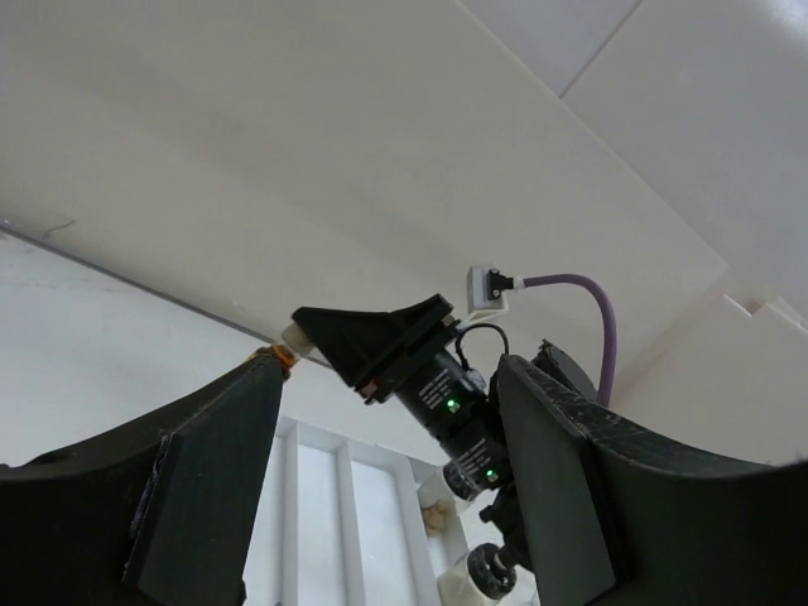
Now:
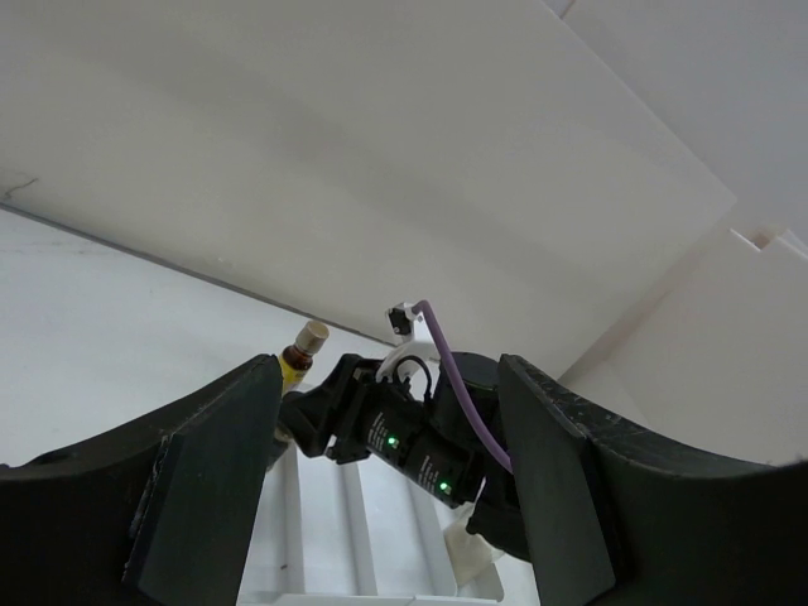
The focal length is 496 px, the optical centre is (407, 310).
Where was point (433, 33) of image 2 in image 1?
[444, 107]
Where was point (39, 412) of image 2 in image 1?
[58, 437]
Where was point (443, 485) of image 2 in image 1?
moved
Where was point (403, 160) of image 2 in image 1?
[412, 218]
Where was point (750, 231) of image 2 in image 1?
[743, 298]
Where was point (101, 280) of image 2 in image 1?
[123, 317]
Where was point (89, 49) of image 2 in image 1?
[136, 111]
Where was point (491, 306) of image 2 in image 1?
[491, 359]
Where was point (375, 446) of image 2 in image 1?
moved
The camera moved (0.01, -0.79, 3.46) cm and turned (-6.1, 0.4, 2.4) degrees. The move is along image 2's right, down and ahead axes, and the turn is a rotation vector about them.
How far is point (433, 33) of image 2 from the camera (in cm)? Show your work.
Same point in image 1: (444, 107)
Lens distortion: small
With the camera's turn undone = (444, 107) rotated by (6.1, -0.4, -2.4) degrees = (432, 41)
Parallax in y = 41 - 33 = 8 px, too small to triangulate
Estimated depth ≈ 61.0 cm
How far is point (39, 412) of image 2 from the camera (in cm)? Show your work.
Same point in image 1: (58, 437)
Lens distortion: small
With the camera's turn undone = (58, 437) rotated by (6.1, -0.4, -2.4) degrees = (65, 397)
Parallax in x = 65 - 39 = 26 px
Pixels from centre = 65 - 407 = -342 px
Depth = (focal length × move right - pixels from centre × move ahead) / parallax = (496 × 0.01 - (-342) × 3.46) / 26 = (4.96 - (-1183.32)) / 26 = 1188.28 / 26 = 45.7 cm
